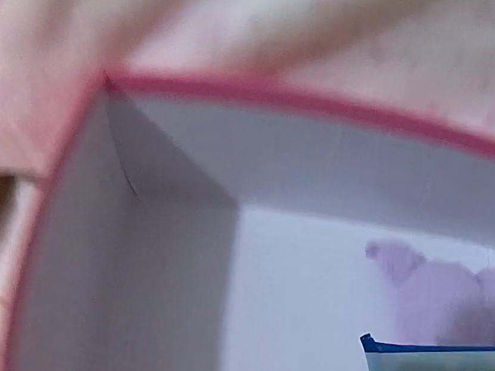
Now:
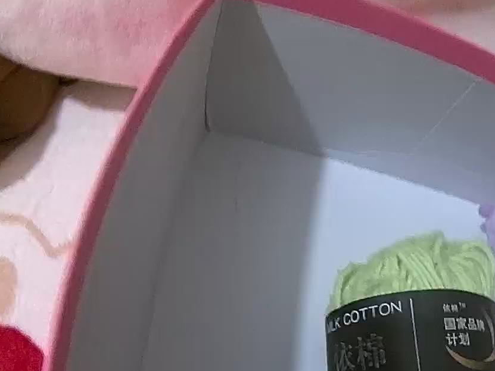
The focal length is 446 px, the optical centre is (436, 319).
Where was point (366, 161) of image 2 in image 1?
[278, 205]
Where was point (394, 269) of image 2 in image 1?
moved
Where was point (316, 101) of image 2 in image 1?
[212, 164]
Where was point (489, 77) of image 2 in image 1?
[353, 121]
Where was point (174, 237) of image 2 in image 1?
[114, 300]
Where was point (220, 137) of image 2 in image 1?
[148, 201]
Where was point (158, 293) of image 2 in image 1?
[105, 349]
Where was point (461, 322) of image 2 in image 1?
moved
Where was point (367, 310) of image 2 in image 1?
moved
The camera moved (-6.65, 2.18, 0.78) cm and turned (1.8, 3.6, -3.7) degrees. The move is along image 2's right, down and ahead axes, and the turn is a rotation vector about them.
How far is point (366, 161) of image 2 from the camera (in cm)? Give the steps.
Same point in image 1: (278, 205)
Lens distortion: too large to triangulate
Estimated depth ≈ 23.7 cm
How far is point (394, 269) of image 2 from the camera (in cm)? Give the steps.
Same point in image 1: it moved, so can't triangulate
Estimated depth ≈ 16.3 cm
